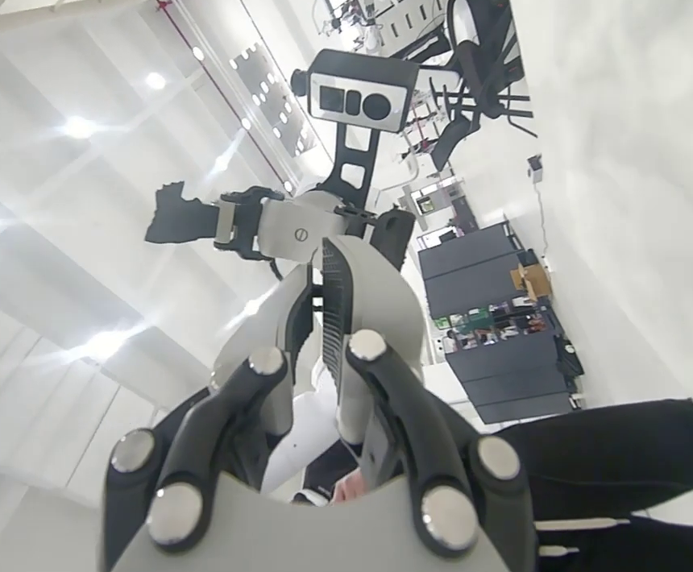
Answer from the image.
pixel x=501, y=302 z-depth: 4.56 meters
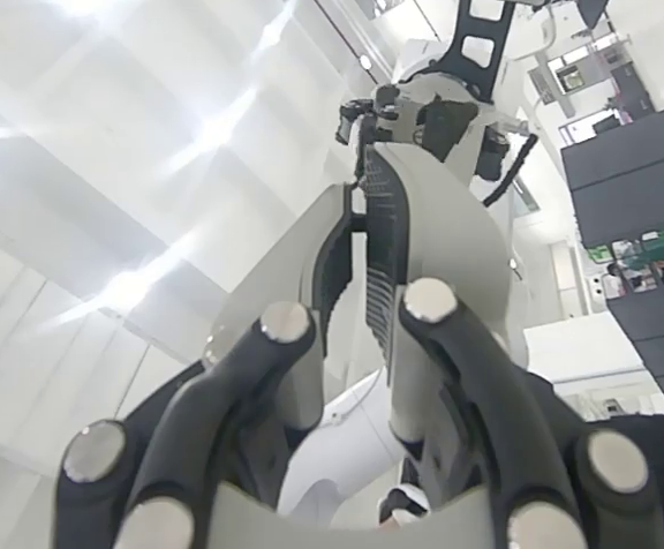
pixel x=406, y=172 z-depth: 0.11 meters
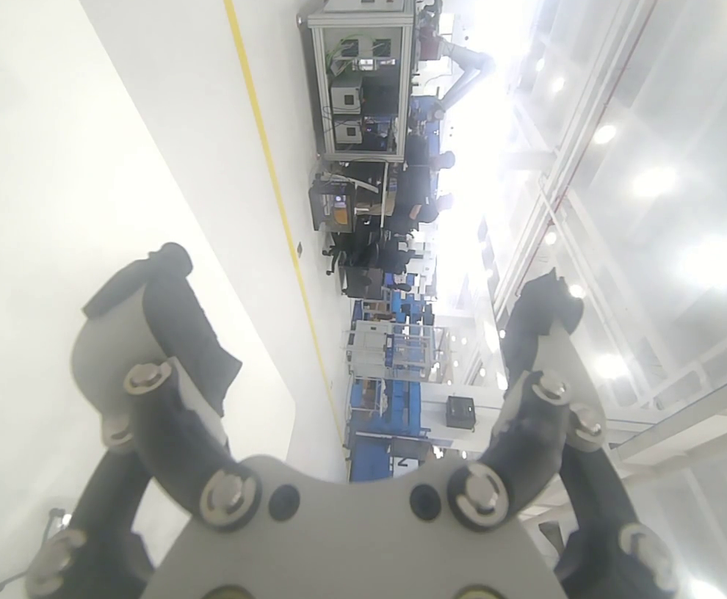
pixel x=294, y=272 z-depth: 2.80 meters
